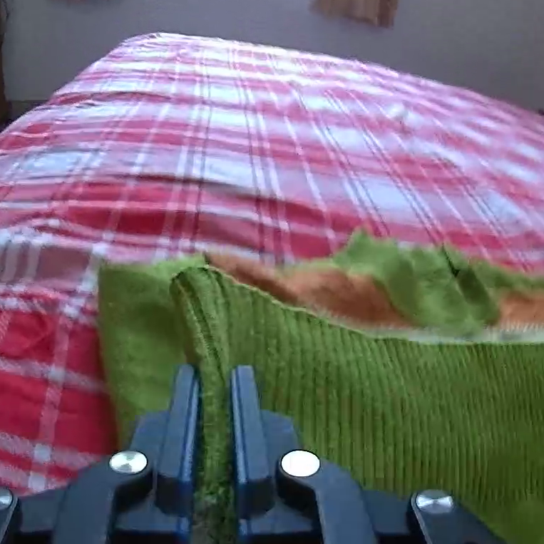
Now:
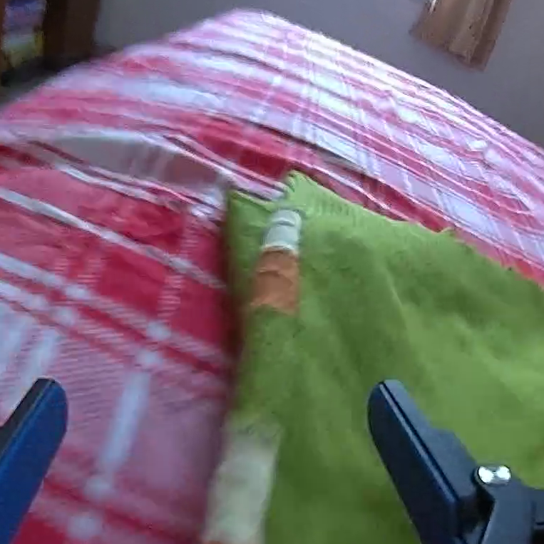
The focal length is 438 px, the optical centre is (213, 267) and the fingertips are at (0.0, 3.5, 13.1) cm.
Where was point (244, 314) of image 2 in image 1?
[120, 415]
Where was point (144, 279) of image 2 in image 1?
[20, 399]
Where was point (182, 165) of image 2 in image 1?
[53, 255]
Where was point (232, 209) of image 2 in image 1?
[104, 294]
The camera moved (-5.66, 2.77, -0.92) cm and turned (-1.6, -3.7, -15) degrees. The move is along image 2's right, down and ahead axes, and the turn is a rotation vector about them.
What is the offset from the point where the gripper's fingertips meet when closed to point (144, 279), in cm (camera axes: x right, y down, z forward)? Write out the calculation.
In image 1: (20, 399)
Lens distortion: too large to triangulate
Estimated depth ~ 19.7 cm
Right of the camera = (x - centre x) * depth / focal length = (144 - 213) * 19.7 / 438 = -3.1 cm
Down from the camera = (y - centre y) * depth / focal length = (279 - 267) * 19.7 / 438 = 0.5 cm
Offset = (right, down, depth) - fingertips = (-3.1, 0.5, 19.7) - (0.0, 3.5, 13.1) = (-3.1, -3.0, 6.6) cm
Would the fingertips close on that exact spot? no
